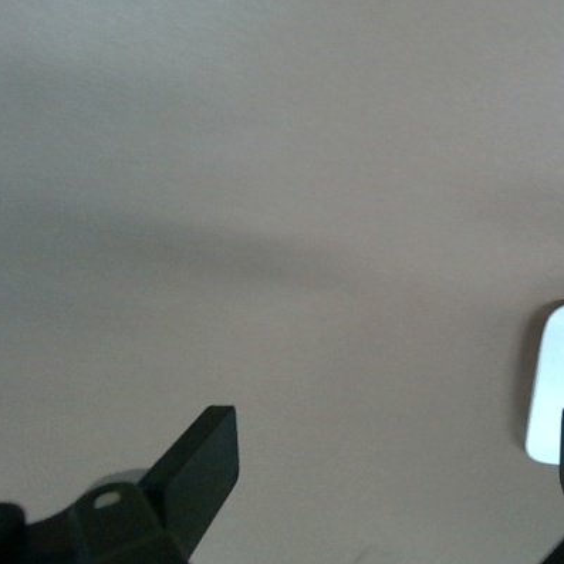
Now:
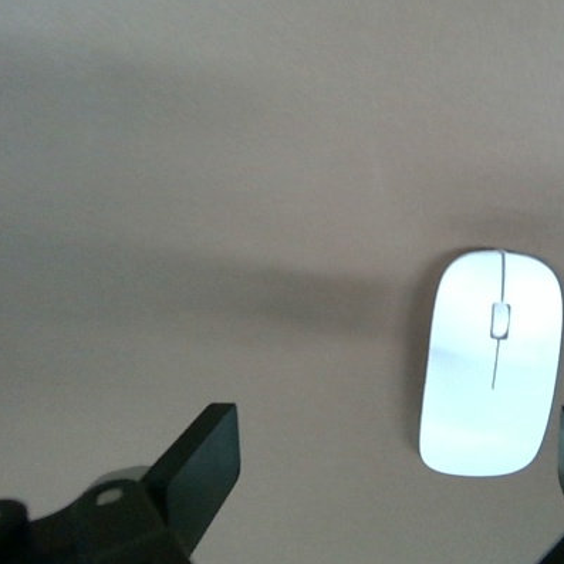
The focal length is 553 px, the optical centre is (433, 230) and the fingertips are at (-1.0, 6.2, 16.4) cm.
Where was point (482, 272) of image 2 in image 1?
out of view
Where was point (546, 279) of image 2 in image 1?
out of view
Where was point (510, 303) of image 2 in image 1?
out of view
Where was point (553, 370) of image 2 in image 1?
out of view
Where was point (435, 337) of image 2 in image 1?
[542, 364]
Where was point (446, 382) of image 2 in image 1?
[550, 396]
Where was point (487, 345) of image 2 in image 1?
out of view
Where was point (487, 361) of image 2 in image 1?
out of view
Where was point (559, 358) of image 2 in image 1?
out of view
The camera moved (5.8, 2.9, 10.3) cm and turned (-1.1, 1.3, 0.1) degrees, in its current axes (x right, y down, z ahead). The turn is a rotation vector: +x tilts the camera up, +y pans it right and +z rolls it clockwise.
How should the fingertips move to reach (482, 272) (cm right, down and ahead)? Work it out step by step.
Same point in image 1: out of view, so can't triangulate
Depth by eye ≈ 23.3 cm
Right of the camera = (x - centre x) · depth / focal length = (482 - 433) · 23.3 / 553 = 2.1 cm
Down from the camera = (y - centre y) · depth / focal length = (272 - 230) · 23.3 / 553 = 1.8 cm
Offset = (right, down, depth) - fingertips = (2.1, 1.8, 23.3) - (-1.0, 6.2, 16.4) = (3.1, -4.4, 6.9) cm
Between the fingers? no
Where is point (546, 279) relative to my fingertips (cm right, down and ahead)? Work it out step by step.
Same point in image 1: out of view, so can't triangulate
Depth by eye ≈ 23.5 cm
Right of the camera = (x - centre x) · depth / focal length = (546 - 433) · 23.5 / 553 = 4.8 cm
Down from the camera = (y - centre y) · depth / focal length = (279 - 230) · 23.5 / 553 = 2.1 cm
Offset = (right, down, depth) - fingertips = (4.8, 2.1, 23.5) - (-1.0, 6.2, 16.4) = (5.8, -4.1, 7.1) cm
Between the fingers? no
